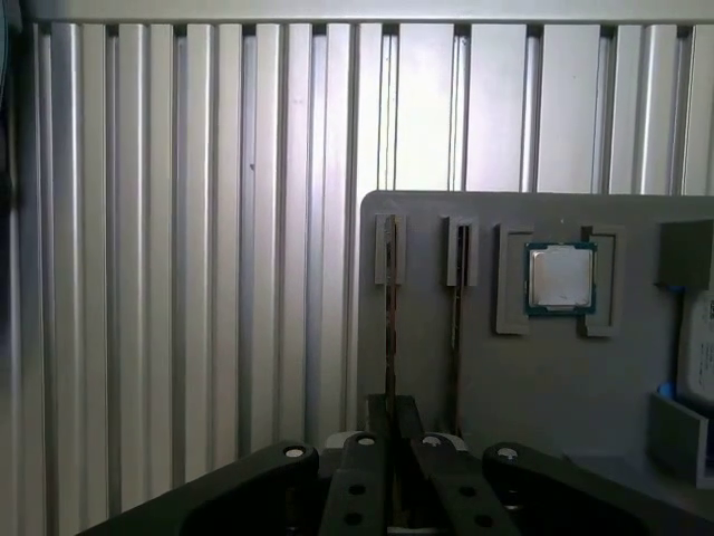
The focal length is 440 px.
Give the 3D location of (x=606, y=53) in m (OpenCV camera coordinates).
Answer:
(0.136, -0.120, 0.238)

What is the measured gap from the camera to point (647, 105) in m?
0.24

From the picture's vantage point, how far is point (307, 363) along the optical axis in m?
0.25

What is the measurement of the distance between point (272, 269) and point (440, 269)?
0.308 ft

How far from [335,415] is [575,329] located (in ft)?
0.47

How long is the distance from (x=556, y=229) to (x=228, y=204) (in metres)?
0.18

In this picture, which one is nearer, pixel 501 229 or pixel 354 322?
pixel 501 229

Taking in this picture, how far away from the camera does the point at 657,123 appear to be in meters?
0.24

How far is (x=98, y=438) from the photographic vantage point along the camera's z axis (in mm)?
263

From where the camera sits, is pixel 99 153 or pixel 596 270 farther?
pixel 99 153

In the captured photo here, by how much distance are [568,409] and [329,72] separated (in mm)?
228

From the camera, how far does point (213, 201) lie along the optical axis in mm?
251

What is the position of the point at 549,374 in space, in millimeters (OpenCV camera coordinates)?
(105, 56, 240)

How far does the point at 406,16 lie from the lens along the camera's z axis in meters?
0.24

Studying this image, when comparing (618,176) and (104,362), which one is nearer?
(618,176)

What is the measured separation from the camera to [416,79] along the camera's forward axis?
0.24m

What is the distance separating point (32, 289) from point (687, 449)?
0.36 meters

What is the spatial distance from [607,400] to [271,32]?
0.903ft

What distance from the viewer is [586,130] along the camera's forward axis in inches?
9.36

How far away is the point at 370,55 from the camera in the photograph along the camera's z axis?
0.795 ft

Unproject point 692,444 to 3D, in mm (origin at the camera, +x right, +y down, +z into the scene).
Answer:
(159, 82, 207)
